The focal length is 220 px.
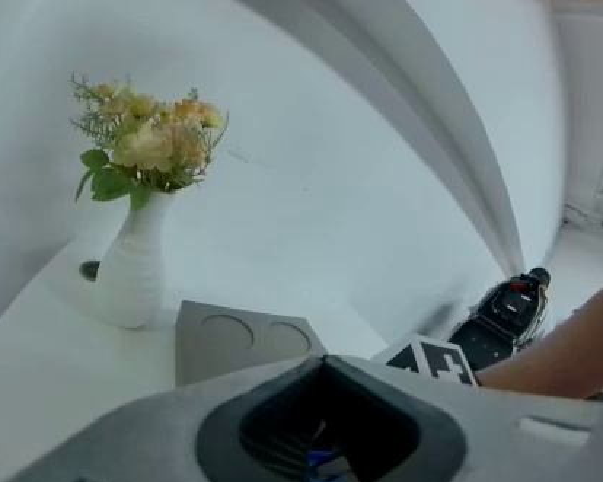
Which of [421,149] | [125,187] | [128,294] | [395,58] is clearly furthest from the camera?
[421,149]

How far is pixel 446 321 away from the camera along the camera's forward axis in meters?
1.315

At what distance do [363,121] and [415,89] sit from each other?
233mm

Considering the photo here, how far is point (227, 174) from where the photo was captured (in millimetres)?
457

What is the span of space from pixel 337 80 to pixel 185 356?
24.10 inches

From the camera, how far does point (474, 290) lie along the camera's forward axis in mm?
1354

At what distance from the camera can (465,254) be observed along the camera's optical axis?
1057 mm

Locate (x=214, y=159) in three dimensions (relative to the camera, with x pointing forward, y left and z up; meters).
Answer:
(0.435, 0.180, 0.169)

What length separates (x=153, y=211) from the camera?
247mm

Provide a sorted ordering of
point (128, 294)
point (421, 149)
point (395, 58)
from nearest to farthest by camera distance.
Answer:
point (128, 294) < point (395, 58) < point (421, 149)

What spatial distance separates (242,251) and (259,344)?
267 millimetres

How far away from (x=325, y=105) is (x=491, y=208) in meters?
1.158

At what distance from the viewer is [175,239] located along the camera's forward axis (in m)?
0.456

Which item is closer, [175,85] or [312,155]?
[175,85]

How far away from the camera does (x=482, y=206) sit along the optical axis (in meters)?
0.961

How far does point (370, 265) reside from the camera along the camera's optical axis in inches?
29.35

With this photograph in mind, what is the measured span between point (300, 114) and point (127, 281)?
46.1 cm

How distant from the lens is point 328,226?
2.003ft

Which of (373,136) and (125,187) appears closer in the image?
(125,187)

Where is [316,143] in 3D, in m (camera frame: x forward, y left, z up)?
(0.509, -0.034, 0.236)

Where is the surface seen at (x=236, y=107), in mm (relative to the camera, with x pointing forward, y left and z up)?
(413, 136, 274)

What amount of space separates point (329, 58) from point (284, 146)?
0.241 meters

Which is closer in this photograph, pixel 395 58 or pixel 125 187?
pixel 125 187
